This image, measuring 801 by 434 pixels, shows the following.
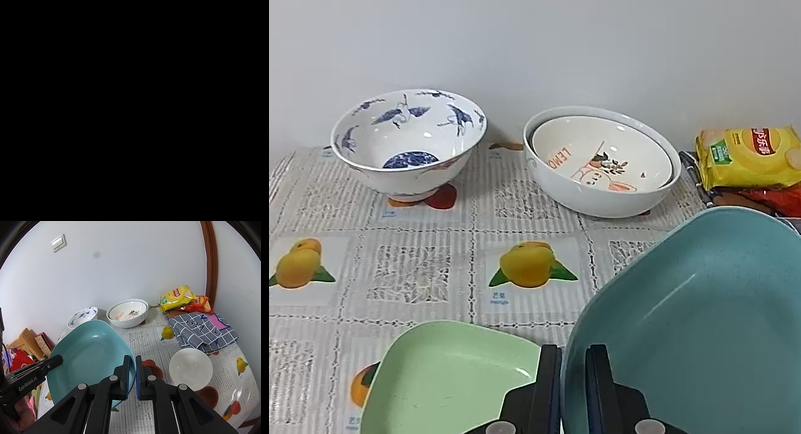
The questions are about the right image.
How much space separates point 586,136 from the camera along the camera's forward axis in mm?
524

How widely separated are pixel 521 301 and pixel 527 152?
6.51 inches

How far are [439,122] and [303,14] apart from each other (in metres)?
0.25

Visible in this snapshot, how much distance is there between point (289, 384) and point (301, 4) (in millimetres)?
438

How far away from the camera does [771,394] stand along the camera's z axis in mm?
126

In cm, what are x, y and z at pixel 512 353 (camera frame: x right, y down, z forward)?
(-1.8, 10.5, 28.2)

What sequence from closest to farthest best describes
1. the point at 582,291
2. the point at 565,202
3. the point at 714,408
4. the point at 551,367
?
1. the point at 551,367
2. the point at 714,408
3. the point at 582,291
4. the point at 565,202

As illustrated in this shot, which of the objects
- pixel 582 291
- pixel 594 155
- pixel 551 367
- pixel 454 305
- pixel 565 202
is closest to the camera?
pixel 551 367

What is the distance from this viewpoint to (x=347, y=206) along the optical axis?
1.364 ft

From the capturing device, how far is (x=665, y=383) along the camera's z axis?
0.13 m

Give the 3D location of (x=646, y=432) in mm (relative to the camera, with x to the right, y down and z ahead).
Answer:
(24, 46, 70)

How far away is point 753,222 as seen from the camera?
5.86 inches

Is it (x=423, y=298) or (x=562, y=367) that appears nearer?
(x=562, y=367)

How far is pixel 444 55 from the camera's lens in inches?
17.95

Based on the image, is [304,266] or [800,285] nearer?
[800,285]

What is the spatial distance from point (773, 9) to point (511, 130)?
0.44 m

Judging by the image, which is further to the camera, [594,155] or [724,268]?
[594,155]

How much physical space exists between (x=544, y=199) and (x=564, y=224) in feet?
0.16

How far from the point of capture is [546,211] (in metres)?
0.45

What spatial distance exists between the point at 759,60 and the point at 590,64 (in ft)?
0.91

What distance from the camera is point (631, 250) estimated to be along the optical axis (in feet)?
1.34

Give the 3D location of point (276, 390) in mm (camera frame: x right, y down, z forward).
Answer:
(-229, 138, 247)

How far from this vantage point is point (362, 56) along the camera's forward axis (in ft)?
1.43
